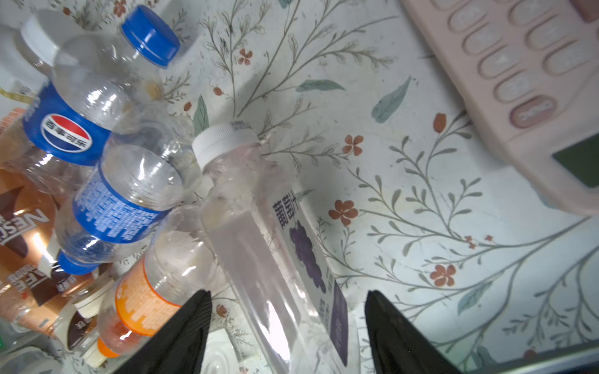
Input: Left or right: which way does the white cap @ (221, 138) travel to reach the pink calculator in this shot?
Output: right
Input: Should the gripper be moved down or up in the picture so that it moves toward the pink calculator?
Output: up
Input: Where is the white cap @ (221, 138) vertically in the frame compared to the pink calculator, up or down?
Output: down
